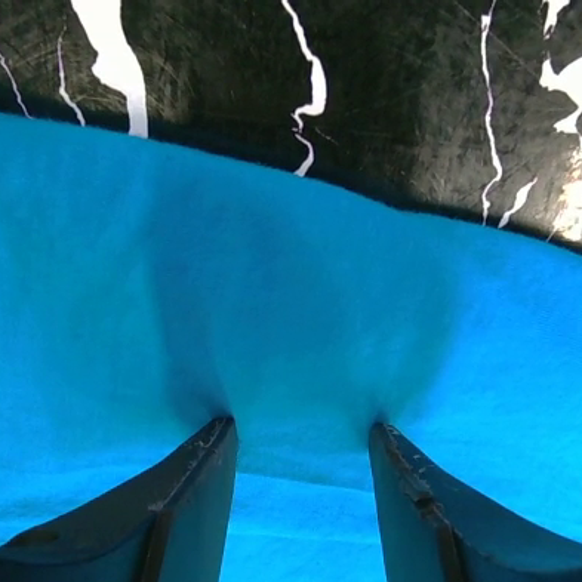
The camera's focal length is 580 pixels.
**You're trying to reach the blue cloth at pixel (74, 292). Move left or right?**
Left.

